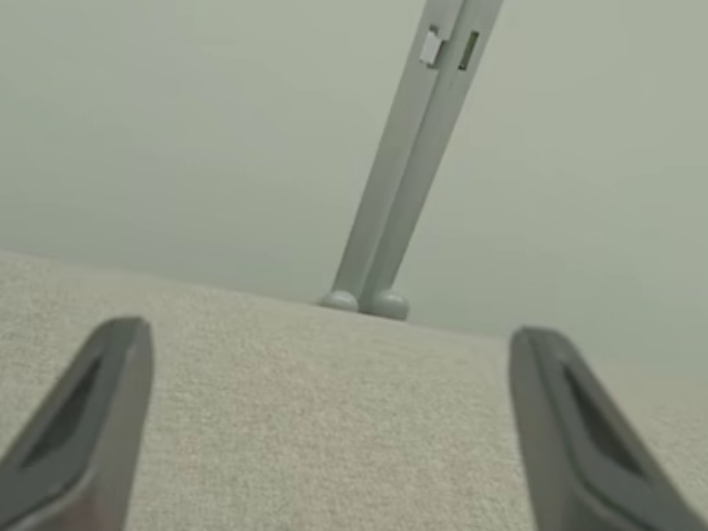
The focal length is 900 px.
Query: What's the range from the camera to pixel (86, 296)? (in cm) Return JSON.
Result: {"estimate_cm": 42.8}
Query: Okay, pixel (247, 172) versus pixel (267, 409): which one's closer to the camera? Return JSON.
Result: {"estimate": "pixel (267, 409)"}
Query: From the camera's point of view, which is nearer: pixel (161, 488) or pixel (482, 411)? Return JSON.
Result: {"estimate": "pixel (161, 488)"}
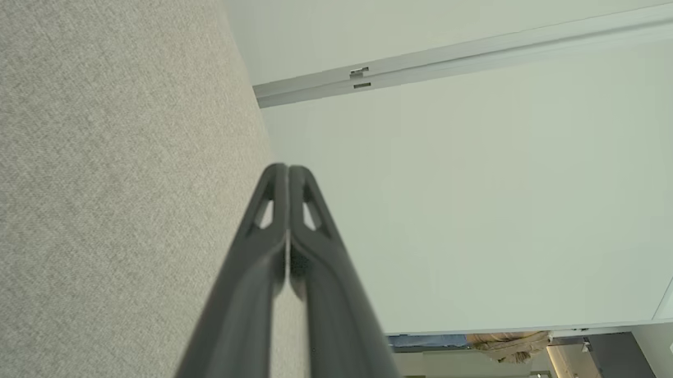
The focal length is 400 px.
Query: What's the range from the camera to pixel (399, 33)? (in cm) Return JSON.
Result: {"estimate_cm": 72.6}
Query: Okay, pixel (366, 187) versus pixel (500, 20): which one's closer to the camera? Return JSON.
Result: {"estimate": "pixel (500, 20)"}
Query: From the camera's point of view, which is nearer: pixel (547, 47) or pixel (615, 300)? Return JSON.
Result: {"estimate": "pixel (547, 47)"}
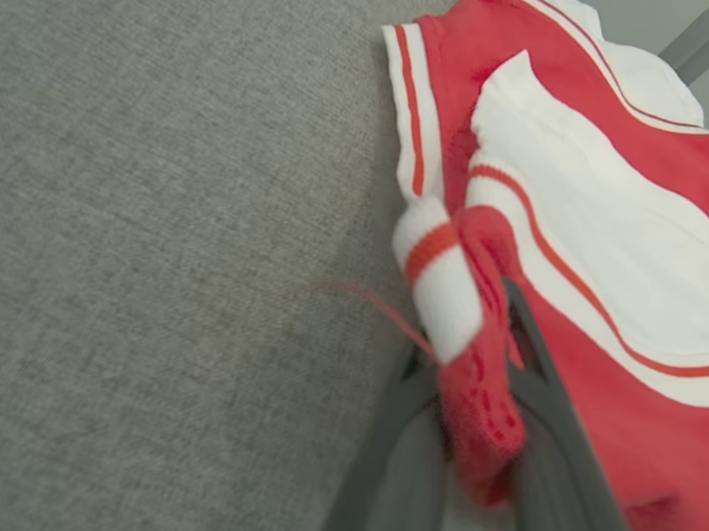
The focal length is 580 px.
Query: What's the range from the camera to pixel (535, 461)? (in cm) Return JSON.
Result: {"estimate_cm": 6.7}
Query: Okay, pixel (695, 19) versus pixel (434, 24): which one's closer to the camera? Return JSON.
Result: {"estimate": "pixel (434, 24)"}
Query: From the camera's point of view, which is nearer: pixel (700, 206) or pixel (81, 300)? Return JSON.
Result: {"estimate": "pixel (81, 300)"}
